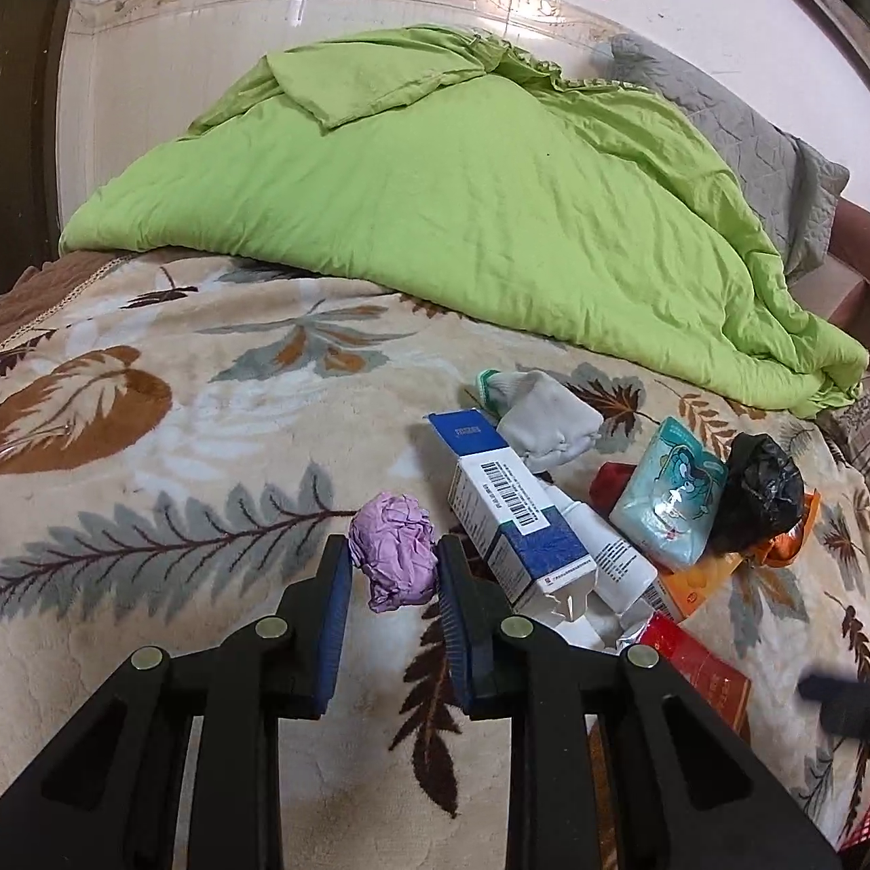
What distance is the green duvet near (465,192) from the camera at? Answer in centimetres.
38.4 cm
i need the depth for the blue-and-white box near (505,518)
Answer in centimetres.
16.9 cm
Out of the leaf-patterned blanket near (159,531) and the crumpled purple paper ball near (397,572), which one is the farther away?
The leaf-patterned blanket
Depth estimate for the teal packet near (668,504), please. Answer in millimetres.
173 mm
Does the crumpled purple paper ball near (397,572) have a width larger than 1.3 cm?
Yes
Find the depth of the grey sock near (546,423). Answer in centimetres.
20.7 cm
